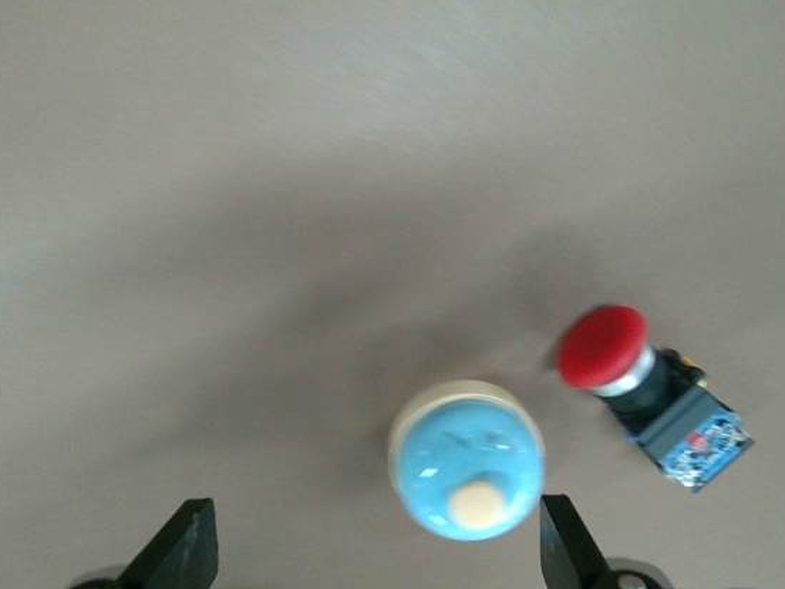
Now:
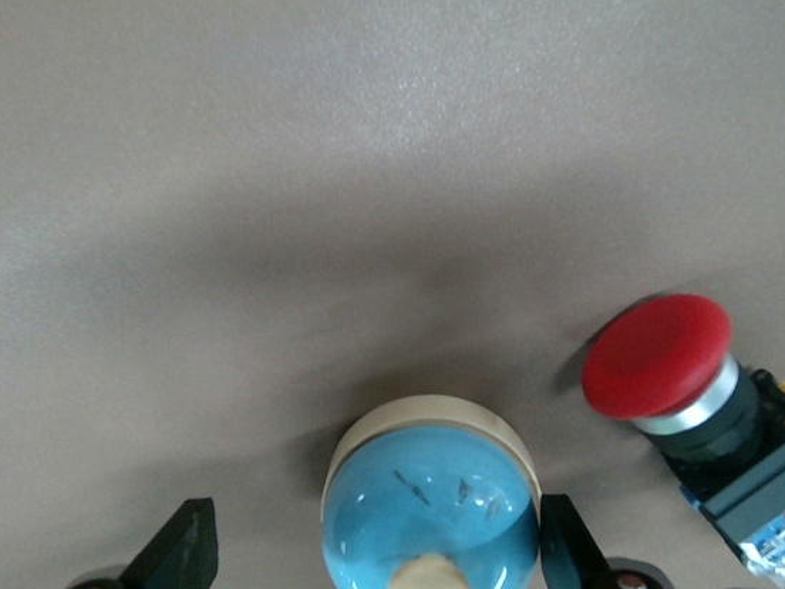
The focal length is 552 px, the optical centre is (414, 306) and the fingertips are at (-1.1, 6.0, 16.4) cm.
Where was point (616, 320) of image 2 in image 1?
[575, 323]
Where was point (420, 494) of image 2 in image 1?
[462, 444]
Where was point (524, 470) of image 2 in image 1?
[526, 424]
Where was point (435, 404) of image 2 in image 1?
[462, 386]
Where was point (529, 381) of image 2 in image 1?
[521, 367]
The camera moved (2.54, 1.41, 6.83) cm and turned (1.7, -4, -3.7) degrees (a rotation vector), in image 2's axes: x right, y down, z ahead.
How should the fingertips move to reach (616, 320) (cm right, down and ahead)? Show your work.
Same point in image 1: (575, 323)
Lens distortion: small
Corrected for the turn = (575, 323) rotated by (-1.7, 4, 3.7) degrees = (616, 352)
Disparity in y = 352 - 320 = 32 px
Pixels from centre = 352 - 306 = 46 px
Depth = (focal length · move down - pixels from centre · move ahead) / disparity = (552 · 1.41 - 46 · 6.83) / 32 = (778.32 - 314.18) / 32 = 464.14 / 32 = 14.5 cm
Right of the camera = (x - centre x) · depth / focal length = (616 - 414) · 14.5 / 552 = 5.3 cm
Down from the camera = (y - centre y) · depth / focal length = (320 - 306) · 14.5 / 552 = 0.4 cm
Offset = (right, down, depth) - fingertips = (5.3, 0.4, 14.5) - (-1.1, 6.0, 16.4) = (6.4, -5.6, -1.9) cm
If I closed now, would that point be between the fingertips? no
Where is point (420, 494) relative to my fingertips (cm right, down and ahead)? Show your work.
Same point in image 1: (462, 444)
Lens distortion: small
Corrected for the turn = (462, 444) rotated by (-1.7, 4, 3.7) degrees = (492, 467)
Disparity in x = 492 - 420 = 72 px
Pixels from centre = 492 - 414 = 78 px
Depth = (focal length · move right - pixels from centre · move ahead) / disparity = (552 · 2.54 - 78 · 6.83) / 72 = (1402.08 - 532.74) / 72 = 869.34 / 72 = 12.1 cm
Right of the camera = (x - centre x) · depth / focal length = (420 - 414) · 12.1 / 552 = 0.1 cm
Down from the camera = (y - centre y) · depth / focal length = (494 - 306) · 12.1 / 552 = 4.1 cm
Offset = (right, down, depth) - fingertips = (0.1, 4.1, 12.1) - (-1.1, 6.0, 16.4) = (1.2, -1.9, -4.3) cm
If I closed now, would that point be between the fingertips? no
